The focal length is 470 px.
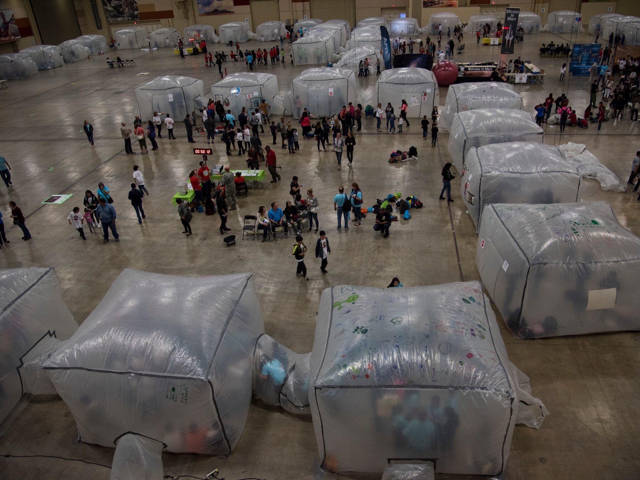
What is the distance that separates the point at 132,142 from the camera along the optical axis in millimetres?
20934

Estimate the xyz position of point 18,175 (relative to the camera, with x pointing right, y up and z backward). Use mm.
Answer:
(-11341, 2427, -18079)

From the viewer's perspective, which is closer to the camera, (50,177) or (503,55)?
(50,177)

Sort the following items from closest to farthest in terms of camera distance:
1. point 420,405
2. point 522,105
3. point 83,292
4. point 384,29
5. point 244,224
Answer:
point 420,405 < point 83,292 < point 244,224 < point 522,105 < point 384,29

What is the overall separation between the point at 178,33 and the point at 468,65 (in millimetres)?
33220

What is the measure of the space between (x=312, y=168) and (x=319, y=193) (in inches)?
88.6

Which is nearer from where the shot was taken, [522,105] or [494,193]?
[494,193]

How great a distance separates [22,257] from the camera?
12.6 m

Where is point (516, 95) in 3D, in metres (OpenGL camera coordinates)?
(7.63, 5.60, -18.10)

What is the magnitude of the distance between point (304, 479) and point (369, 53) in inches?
1087

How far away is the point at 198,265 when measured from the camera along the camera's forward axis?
11.7 metres

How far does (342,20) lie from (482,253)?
133 feet

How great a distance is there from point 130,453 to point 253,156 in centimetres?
1125

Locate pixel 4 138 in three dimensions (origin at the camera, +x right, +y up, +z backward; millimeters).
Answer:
(-14746, 4761, -22454)

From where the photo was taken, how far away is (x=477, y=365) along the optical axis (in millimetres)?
5874

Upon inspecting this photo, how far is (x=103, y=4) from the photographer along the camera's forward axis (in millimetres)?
49181

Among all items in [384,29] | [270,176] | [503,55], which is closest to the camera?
[270,176]

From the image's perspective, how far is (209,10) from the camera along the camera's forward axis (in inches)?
1901

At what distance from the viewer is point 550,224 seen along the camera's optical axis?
28.3 feet

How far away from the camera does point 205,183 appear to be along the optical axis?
14309 millimetres

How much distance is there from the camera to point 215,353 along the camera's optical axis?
6.65 m

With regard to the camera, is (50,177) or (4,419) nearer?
(4,419)

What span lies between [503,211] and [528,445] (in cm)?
463
